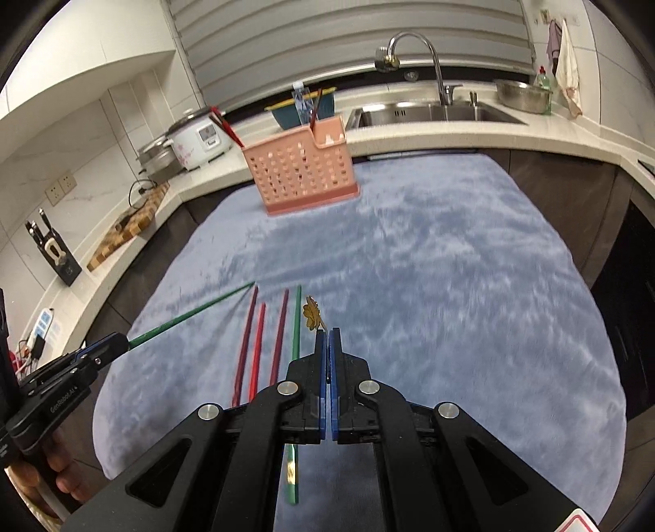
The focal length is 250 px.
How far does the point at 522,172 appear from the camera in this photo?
1.654ft

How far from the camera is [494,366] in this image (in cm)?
17.4

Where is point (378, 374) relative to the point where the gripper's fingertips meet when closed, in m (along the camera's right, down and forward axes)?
(0.042, 0.050, 0.078)

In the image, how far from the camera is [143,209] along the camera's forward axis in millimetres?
633

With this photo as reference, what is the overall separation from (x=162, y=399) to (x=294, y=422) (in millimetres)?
280

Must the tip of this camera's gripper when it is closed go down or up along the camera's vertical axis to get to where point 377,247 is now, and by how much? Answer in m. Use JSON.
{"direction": "up", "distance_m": 0.072}

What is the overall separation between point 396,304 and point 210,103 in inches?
53.82

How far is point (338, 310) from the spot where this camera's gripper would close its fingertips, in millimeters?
140

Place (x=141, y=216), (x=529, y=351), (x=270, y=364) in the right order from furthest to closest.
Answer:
(x=141, y=216)
(x=270, y=364)
(x=529, y=351)

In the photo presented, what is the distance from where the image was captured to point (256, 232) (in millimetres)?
443

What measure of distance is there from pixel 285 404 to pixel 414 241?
0.277 metres

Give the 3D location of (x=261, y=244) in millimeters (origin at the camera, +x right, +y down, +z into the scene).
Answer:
(-112, -51, 408)

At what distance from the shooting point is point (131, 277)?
54.5cm

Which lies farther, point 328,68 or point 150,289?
point 328,68

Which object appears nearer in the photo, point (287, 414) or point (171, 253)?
point (287, 414)

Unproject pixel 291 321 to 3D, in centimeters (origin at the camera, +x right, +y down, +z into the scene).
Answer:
(-4.1, 5.2, 27.5)

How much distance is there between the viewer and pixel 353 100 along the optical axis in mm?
911

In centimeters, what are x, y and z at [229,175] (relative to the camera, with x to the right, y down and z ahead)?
(-28.7, -28.7, 64.9)

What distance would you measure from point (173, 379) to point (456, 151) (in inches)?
27.96

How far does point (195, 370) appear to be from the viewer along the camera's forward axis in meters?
0.256

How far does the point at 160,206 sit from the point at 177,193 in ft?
0.242

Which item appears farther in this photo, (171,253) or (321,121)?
(171,253)

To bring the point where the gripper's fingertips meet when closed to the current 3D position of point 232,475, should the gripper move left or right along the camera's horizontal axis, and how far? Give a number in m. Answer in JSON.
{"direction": "left", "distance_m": 0.024}

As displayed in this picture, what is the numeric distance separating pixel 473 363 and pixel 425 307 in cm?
7.7

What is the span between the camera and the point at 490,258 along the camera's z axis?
25.1cm

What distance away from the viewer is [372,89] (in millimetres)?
895

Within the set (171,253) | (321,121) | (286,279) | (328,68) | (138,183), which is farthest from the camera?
(138,183)
